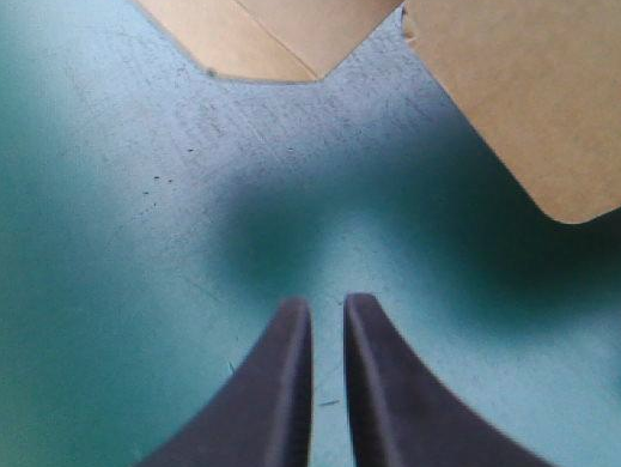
Q: Is point [519, 441] nearer to the camera than point [384, 344], or the other way round?
A: point [384, 344]
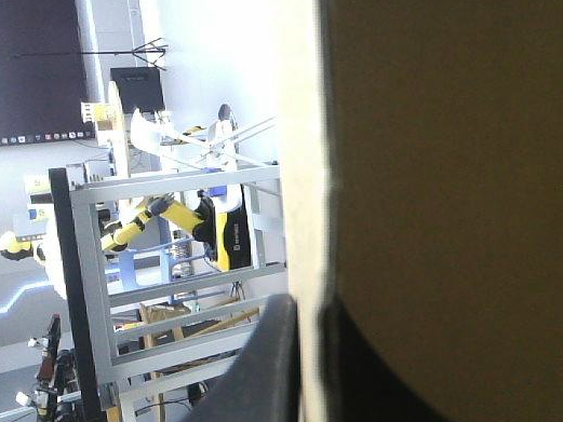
Q: Is point [241, 201] nearer to the camera than point [185, 356], or the other way round?
A: point [185, 356]
